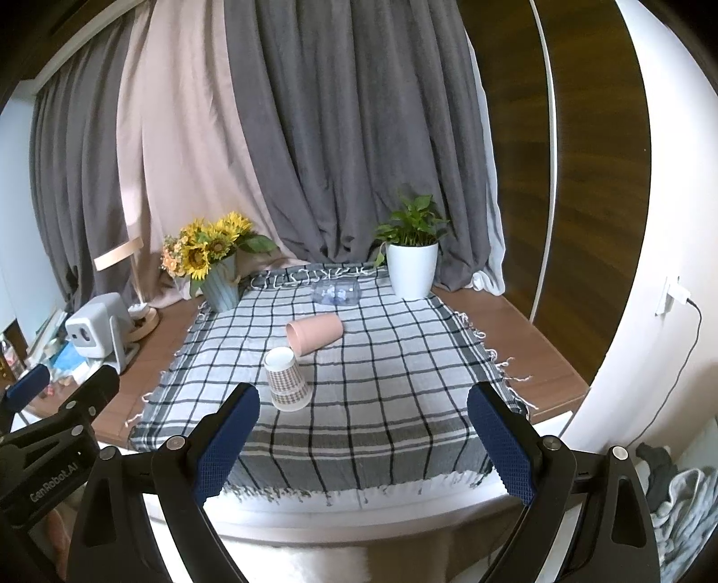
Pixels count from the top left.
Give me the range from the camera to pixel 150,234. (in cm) approximately 74.1 cm
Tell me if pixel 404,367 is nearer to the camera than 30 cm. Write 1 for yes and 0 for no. 0
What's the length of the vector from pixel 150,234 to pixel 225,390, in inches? approximately 27.5 in
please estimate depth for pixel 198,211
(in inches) approximately 28.1 in
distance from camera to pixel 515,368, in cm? approximately 47.9 cm
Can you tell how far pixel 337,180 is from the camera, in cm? approximately 73.7 cm
